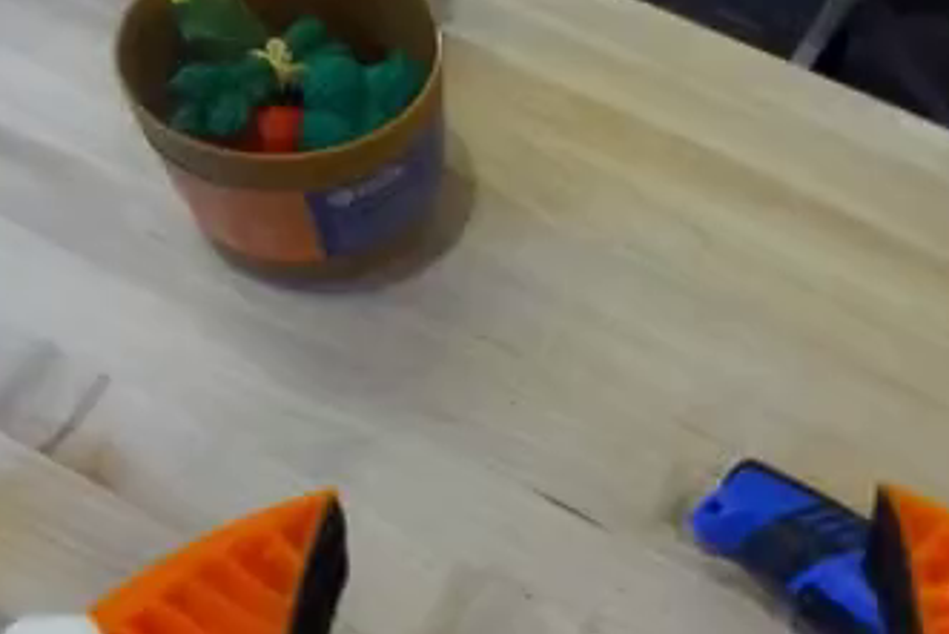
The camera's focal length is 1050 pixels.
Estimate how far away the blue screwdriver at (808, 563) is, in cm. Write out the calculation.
True size ≈ 4.6 cm
Opposite edges: (780, 600), (849, 512)
Apparent size = √((849 - 780)² + (600 - 512)²) = 112 px
Distance from the camera = focal length × true size / apparent size = 1050 × 4.6 / 112 = 43.1 cm
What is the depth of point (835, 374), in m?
0.510
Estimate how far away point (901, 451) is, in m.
0.492
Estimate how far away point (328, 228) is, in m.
0.464
